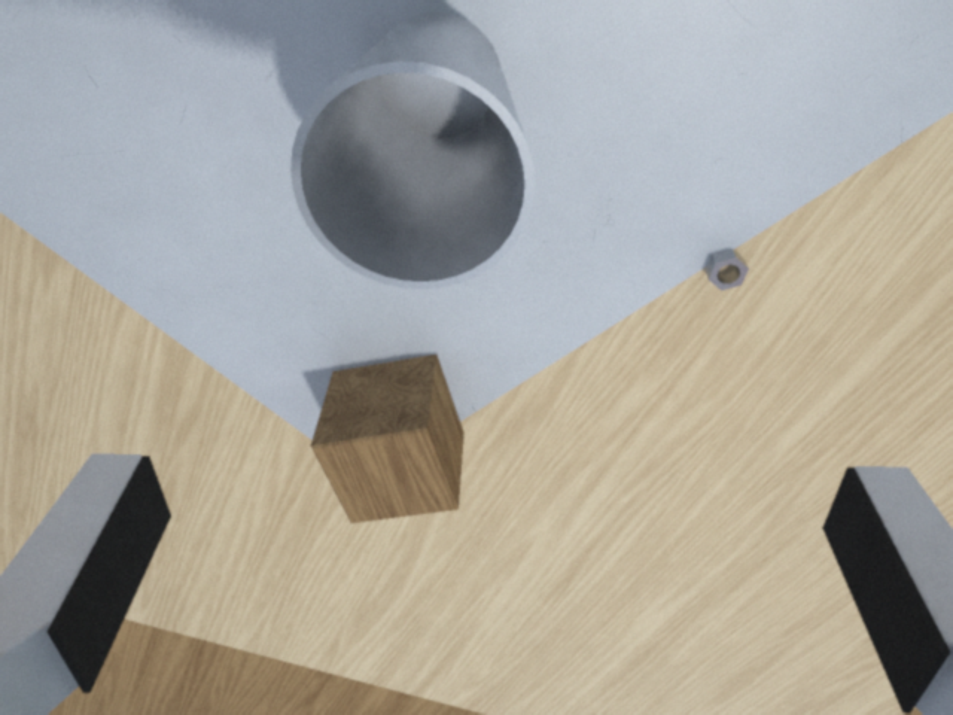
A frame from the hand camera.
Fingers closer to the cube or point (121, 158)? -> the cube
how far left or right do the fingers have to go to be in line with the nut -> right: 0.111 m
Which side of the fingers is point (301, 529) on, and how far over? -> left: 0.124 m
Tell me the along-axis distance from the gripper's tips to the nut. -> around 0.247 m
